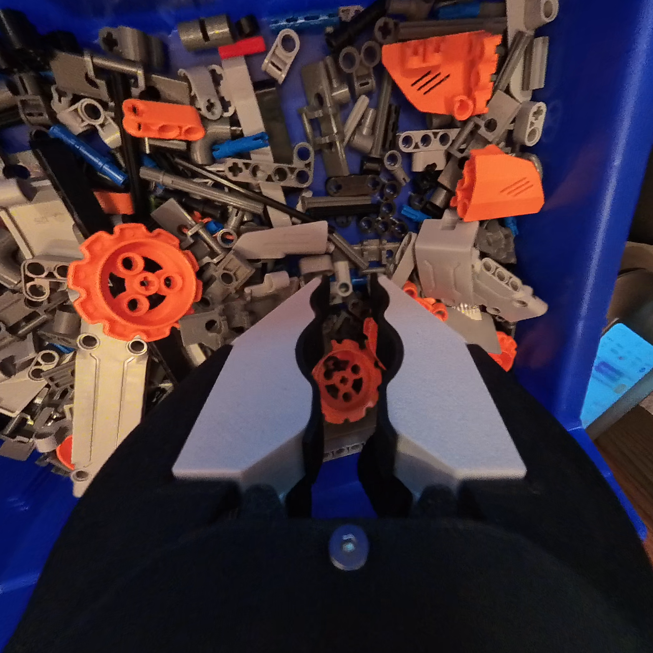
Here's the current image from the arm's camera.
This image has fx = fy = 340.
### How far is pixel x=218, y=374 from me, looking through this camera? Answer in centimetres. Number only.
8.8

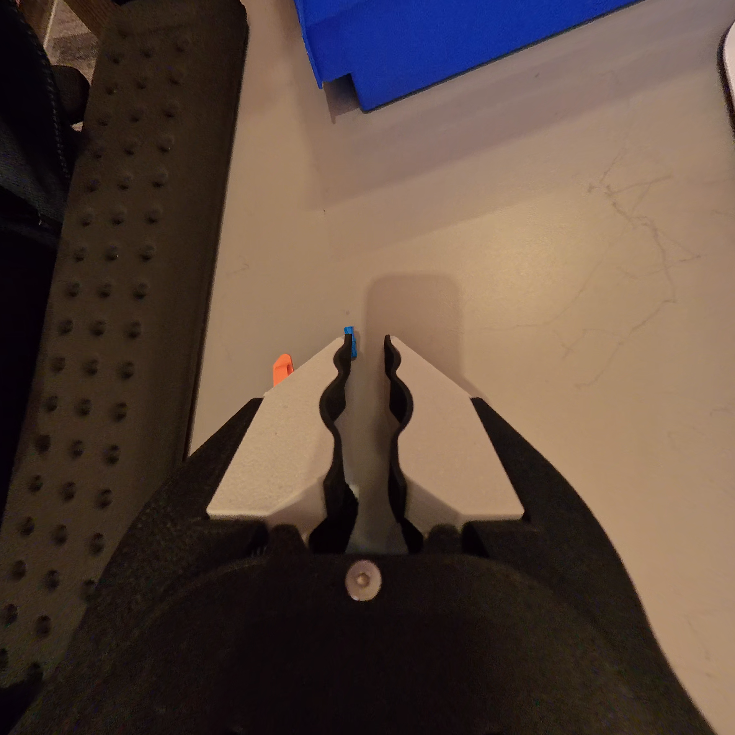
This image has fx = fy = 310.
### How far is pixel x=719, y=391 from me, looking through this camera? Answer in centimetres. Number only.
12.8

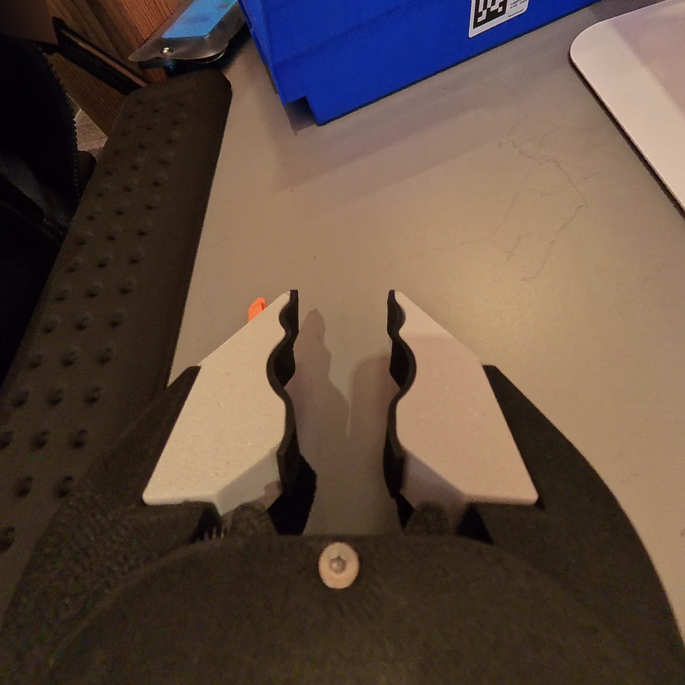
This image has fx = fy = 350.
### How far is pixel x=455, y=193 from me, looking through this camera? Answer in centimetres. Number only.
19.8

